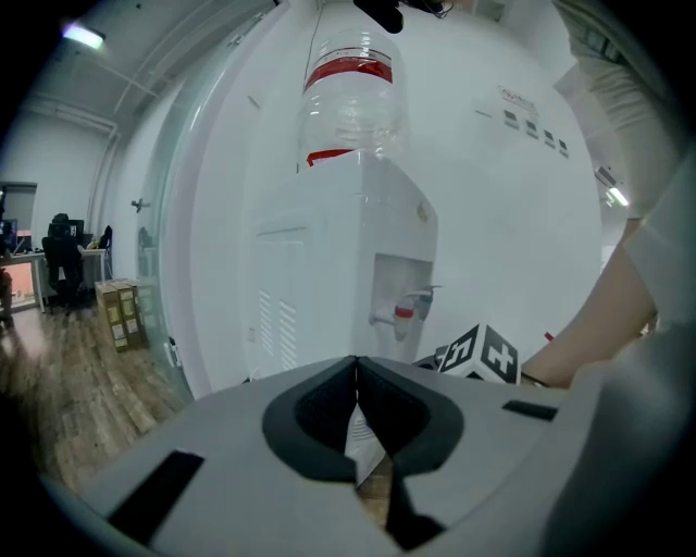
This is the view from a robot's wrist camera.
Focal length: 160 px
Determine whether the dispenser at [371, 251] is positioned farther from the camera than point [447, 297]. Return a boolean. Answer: False
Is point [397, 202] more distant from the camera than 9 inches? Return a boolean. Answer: False
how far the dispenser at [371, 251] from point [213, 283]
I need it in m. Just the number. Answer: 0.621
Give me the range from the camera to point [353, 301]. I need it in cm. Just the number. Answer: 14.6
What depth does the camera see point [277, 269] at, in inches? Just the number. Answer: 9.1
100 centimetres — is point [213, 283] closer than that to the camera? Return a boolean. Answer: True
